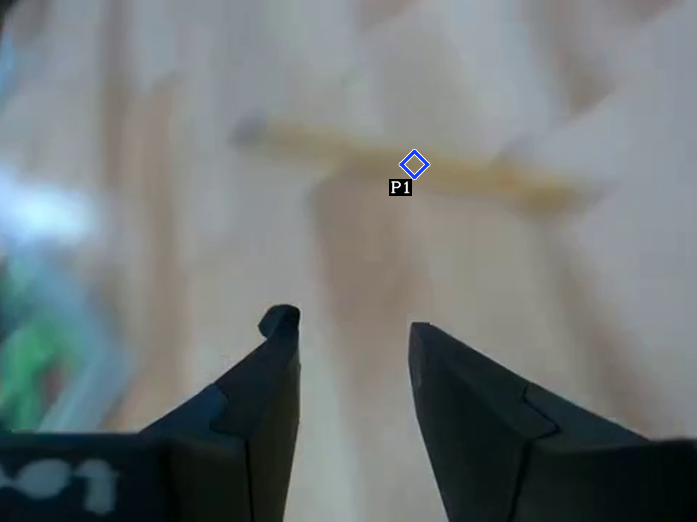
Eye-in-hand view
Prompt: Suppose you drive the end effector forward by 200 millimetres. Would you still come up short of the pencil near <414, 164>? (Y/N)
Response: N

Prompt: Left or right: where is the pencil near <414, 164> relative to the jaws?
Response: Right

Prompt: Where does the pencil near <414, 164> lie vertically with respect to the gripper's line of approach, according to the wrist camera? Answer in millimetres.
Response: Up 26 millimetres

